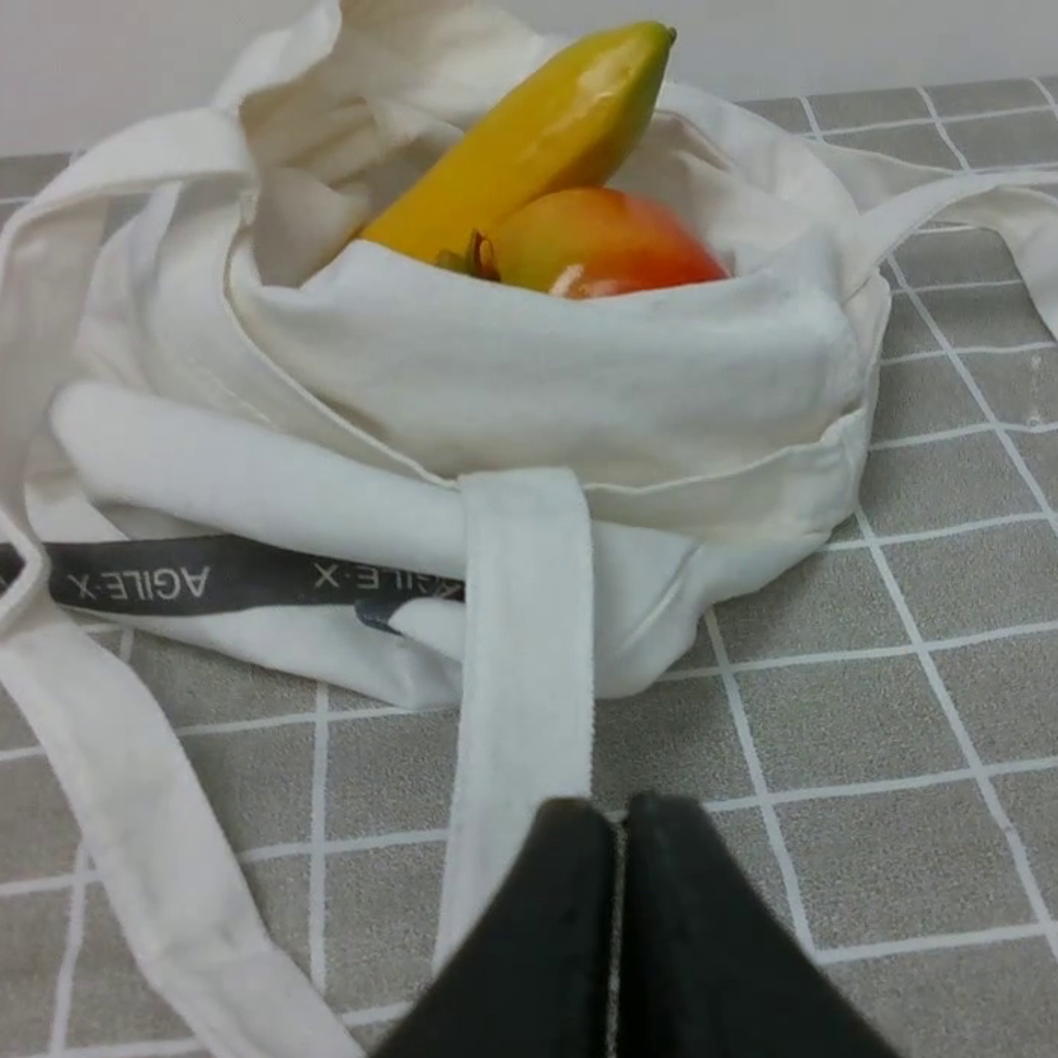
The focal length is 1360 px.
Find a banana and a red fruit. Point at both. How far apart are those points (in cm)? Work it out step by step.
Banana: at (554, 138), depth ≈ 35.8 cm
Red fruit: at (593, 243), depth ≈ 33.6 cm
Gap in the image plane ≈ 3.4 cm
Depth gap = 35.8 − 33.6 = 2.2 cm
Total distance = √(gap in the image plane² + depth gap²) = √(3.4² + 2.2²) = 4.0 cm
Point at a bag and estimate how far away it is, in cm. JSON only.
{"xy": [412, 480], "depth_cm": 29.6}
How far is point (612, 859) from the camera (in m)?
0.102
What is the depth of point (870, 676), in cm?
32.3
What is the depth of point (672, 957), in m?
0.088
